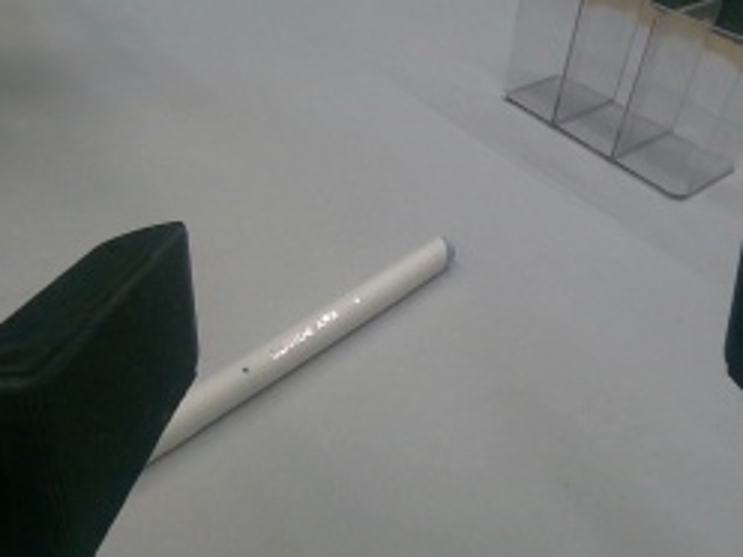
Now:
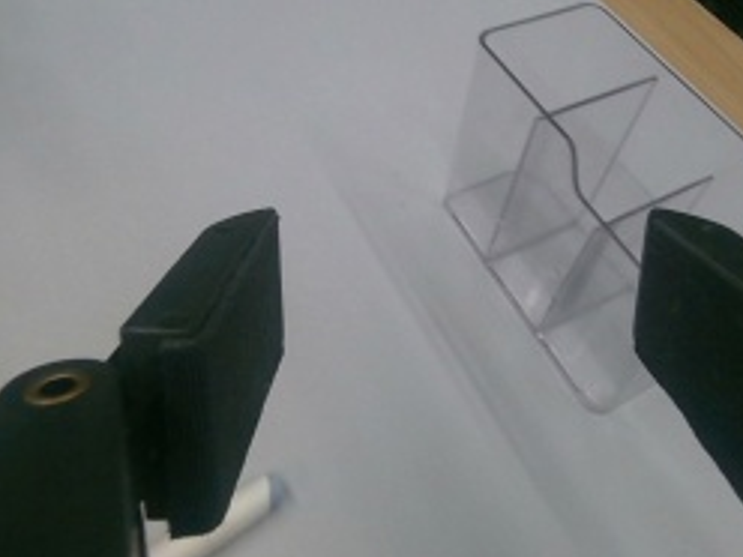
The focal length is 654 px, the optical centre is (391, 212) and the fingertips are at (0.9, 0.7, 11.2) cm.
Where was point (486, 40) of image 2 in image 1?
out of view
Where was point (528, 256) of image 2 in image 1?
[586, 120]
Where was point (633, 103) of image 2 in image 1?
out of view
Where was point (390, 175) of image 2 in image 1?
[454, 89]
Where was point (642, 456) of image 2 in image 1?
[726, 222]
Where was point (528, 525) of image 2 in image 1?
[657, 265]
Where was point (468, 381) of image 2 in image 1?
[570, 191]
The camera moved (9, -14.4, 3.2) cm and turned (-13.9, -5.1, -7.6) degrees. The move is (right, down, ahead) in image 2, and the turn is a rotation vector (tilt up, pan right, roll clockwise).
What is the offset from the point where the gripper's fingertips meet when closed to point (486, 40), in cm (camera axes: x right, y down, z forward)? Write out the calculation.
In image 1: out of view, so can't triangulate
Estimated depth ≈ 25.1 cm
Right of the camera = (x − centre x) × depth ÷ focal length = (486 − 391) × 25.1 ÷ 654 = 3.6 cm
Down from the camera = (y − centre y) × depth ÷ focal length = (40 − 212) × 25.1 ÷ 654 = -6.6 cm
Offset = (right, down, depth) − fingertips = (3.6, -6.6, 25.1) − (0.9, 0.7, 11.2) = (2.7, -7.3, 13.9) cm
If I closed now, would that point be between the fingertips? no
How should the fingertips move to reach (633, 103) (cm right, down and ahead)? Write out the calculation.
In image 1: out of view, so can't triangulate
Estimated depth ≈ 25.5 cm
Right of the camera = (x − centre x) × depth ÷ focal length = (633 − 391) × 25.5 ÷ 654 = 9.4 cm
Down from the camera = (y − centre y) × depth ÷ focal length = (103 − 212) × 25.5 ÷ 654 = -4.2 cm
Offset = (right, down, depth) − fingertips = (9.4, -4.2, 25.5) − (0.9, 0.7, 11.2) = (8.5, -4.9, 14.3) cm
If I closed now, would that point be between the fingertips? no
